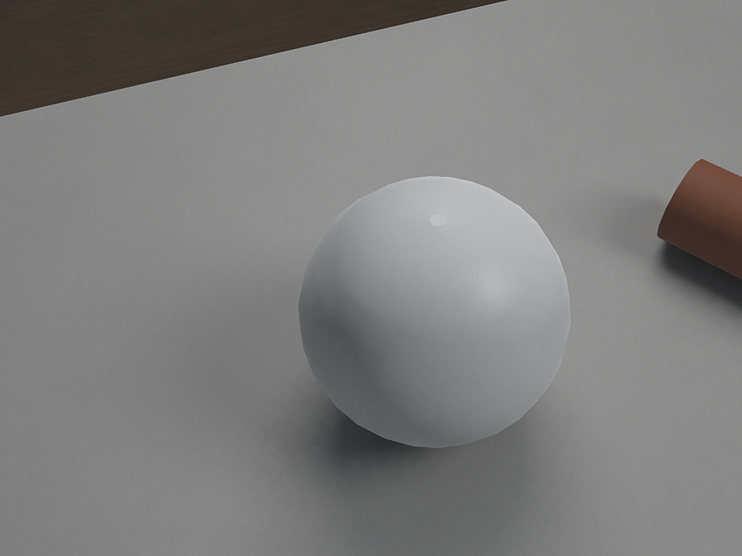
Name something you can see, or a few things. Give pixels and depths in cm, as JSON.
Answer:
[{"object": "ball", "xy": [434, 312], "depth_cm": 17.3}]

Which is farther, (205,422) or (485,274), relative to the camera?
(205,422)

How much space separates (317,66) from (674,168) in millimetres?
127

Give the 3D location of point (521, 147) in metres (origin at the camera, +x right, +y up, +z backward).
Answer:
(0.048, 0.042, -0.284)

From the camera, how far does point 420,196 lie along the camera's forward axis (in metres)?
0.186

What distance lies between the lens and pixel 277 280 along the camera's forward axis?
0.251 meters

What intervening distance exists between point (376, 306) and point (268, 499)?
0.206 feet

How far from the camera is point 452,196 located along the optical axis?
0.186 meters

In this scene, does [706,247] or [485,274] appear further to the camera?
[706,247]

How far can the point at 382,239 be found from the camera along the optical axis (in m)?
0.180

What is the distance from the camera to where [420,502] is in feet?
0.681

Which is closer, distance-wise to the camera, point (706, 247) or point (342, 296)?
point (342, 296)

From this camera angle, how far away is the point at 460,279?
17.4cm

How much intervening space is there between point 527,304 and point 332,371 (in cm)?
4.3

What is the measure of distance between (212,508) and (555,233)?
12.5 cm

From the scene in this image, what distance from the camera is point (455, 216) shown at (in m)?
0.181

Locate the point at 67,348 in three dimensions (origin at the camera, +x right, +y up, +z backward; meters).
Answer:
(-0.082, -0.019, -0.238)

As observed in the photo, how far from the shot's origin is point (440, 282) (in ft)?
0.570
